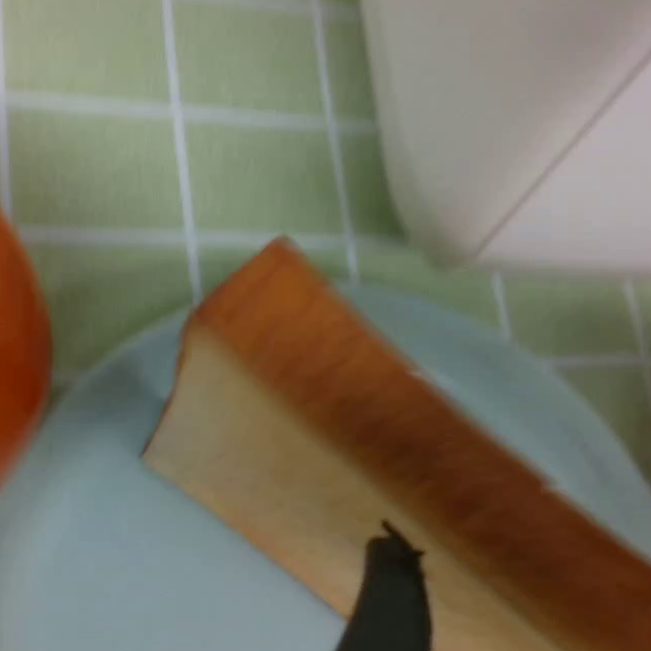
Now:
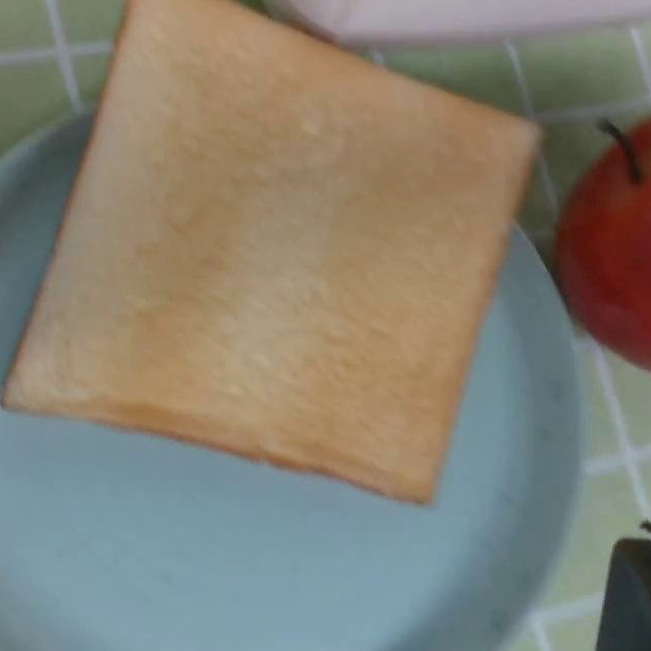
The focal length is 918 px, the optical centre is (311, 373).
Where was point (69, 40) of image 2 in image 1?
[198, 228]
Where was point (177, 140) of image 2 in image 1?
hidden
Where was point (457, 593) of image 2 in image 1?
out of view
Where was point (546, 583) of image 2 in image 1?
out of view
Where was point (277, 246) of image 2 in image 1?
hidden
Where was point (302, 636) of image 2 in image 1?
out of view
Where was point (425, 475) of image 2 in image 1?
out of view
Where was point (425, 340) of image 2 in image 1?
hidden
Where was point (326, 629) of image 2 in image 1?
out of view
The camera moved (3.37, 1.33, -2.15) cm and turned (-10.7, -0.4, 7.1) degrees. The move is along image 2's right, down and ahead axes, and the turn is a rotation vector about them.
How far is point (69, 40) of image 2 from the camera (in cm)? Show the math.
Same point in image 1: (198, 228)
Lens distortion: small
With the camera's turn undone = (198, 228) rotated by (10.7, 0.4, -7.1) degrees = (171, 61)
Disparity in x = 171 − 69 = 102 px
Pixels from centre = 171 − 311 = -140 px
Depth = (focal length × move right − pixels from centre × move ahead) / disparity = (918 × 3.37 − (-140) × (-2.15)) / 102 = (3093.66 − 301) / 102 = 2792.66 / 102 = 27.4 cm
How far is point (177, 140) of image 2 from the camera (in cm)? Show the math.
Same point in image 1: hidden, so can't triangulate
Depth ≈ 22.4 cm
